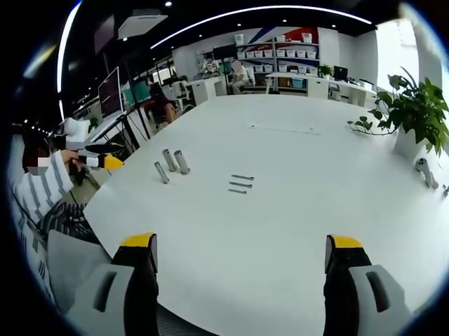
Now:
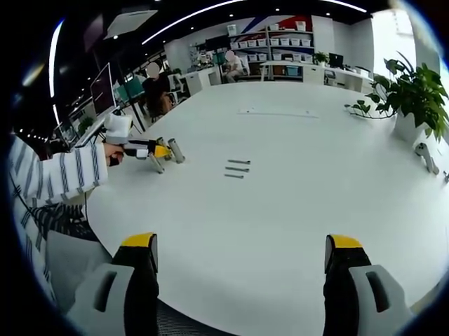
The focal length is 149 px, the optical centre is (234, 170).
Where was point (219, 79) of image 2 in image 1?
[225, 89]
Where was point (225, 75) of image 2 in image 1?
[231, 85]
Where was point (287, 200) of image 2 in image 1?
[287, 216]
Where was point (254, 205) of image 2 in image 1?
[255, 219]
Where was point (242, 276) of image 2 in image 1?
[241, 285]
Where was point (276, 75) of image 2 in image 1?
[281, 87]
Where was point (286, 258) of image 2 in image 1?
[283, 270]
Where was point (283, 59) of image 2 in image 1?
[288, 70]
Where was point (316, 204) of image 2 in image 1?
[315, 221]
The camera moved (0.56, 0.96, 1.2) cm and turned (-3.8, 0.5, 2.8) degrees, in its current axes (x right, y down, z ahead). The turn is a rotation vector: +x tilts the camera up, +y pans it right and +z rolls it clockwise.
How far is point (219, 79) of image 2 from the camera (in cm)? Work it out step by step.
In image 1: (225, 89)
Lens distortion: too large to triangulate
Estimated depth ≈ 351.7 cm
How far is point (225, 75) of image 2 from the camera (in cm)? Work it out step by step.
In image 1: (231, 85)
Lens distortion: too large to triangulate
Estimated depth ≈ 351.1 cm
